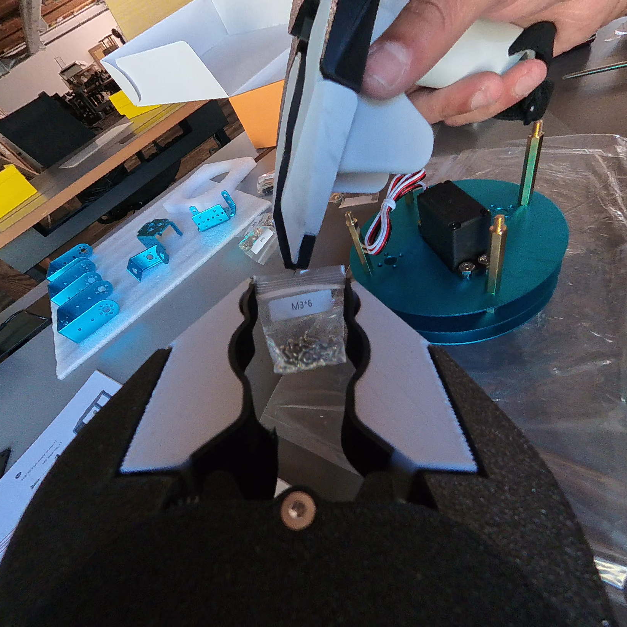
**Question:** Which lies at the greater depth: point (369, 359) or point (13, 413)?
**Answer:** point (13, 413)

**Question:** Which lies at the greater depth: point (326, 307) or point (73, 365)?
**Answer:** point (73, 365)

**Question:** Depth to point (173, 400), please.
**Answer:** approximately 2.9 inches

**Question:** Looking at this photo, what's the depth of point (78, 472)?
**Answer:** approximately 2.3 inches

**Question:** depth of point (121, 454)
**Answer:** approximately 2.5 inches

